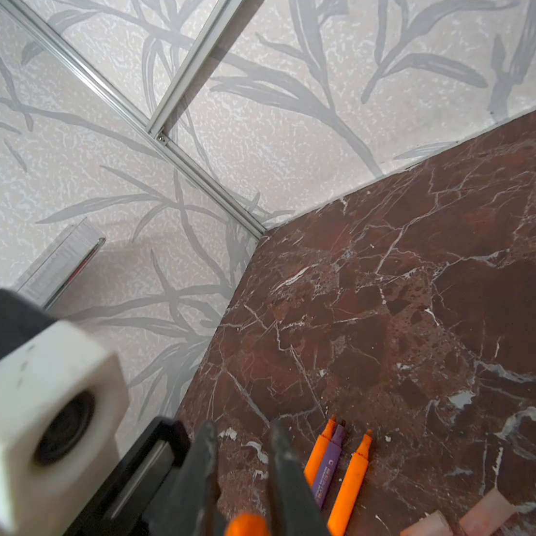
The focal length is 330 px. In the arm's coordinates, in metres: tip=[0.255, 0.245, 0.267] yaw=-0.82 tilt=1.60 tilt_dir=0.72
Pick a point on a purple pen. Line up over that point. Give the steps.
Purple pen: at (332, 456)
Where the gripper would land: (233, 435)
Gap right in the image ≈ -0.113 m, ignoring height (the point only appears right of the landing spot because of the viewpoint)
Gap up in the image ≈ 0.164 m, ignoring height (the point only appears below the landing spot because of the viewpoint)
Image right, in the arm's axes = (cos(yaw), sin(yaw)) = (cos(-0.82), sin(-0.82)) = (0.682, -0.731)
Image up, in the arm's axes = (-sin(yaw), cos(yaw)) = (0.731, 0.682)
Move = gap right * image right + gap up * image up = -0.113 * (0.682, -0.731) + 0.164 * (0.731, 0.682) = (0.043, 0.194) m
Target = tip + move = (0.255, 0.245) + (0.043, 0.194) = (0.298, 0.439) m
Distance to move = sqrt(0.043^2 + 0.194^2) = 0.199 m
Lined up already (within 0.02 m)? 0.199 >= 0.02, so no
